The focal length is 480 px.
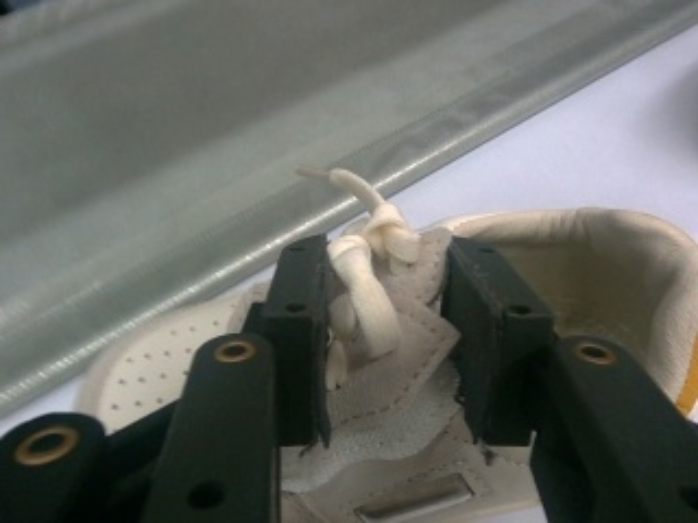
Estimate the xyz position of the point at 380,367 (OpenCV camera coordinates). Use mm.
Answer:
(6, 20, 90)

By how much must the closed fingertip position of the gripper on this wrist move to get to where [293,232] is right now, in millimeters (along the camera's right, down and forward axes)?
(-30, -19, 73)

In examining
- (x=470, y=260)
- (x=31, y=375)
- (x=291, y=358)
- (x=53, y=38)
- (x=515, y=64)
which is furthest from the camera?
(x=53, y=38)

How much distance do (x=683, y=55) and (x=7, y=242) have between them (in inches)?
12.89

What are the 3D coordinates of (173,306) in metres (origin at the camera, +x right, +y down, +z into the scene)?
(-0.064, 0.016, 0.172)

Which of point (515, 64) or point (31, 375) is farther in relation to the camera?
point (515, 64)

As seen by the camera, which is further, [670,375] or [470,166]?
[470,166]

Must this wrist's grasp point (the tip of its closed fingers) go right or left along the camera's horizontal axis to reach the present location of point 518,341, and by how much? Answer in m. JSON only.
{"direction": "right", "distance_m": 0.018}

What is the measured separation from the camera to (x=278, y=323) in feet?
0.240

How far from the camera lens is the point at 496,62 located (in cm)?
23.9

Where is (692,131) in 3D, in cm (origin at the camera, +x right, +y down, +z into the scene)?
(14.8, -5.6, 20.5)

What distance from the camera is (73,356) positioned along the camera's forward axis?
0.164 meters

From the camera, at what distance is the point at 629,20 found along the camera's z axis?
0.247m

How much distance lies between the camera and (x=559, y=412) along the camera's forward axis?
65 millimetres

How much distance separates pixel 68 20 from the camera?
0.991ft

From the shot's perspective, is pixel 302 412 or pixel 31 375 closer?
pixel 302 412

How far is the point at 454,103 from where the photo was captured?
0.224 meters

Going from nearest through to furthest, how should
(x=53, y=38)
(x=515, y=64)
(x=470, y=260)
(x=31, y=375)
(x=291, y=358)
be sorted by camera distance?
1. (x=291, y=358)
2. (x=470, y=260)
3. (x=31, y=375)
4. (x=515, y=64)
5. (x=53, y=38)

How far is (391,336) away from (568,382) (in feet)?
0.112

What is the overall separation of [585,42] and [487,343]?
227 mm

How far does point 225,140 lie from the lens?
22.5 centimetres

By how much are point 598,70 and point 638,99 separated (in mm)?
23

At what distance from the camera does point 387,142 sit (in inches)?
8.36

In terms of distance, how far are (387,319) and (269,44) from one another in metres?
0.227

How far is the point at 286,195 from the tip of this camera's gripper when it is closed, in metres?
0.100

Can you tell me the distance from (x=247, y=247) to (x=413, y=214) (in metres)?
0.067

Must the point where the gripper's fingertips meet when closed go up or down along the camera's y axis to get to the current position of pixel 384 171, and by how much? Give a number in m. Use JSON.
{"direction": "up", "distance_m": 0.046}
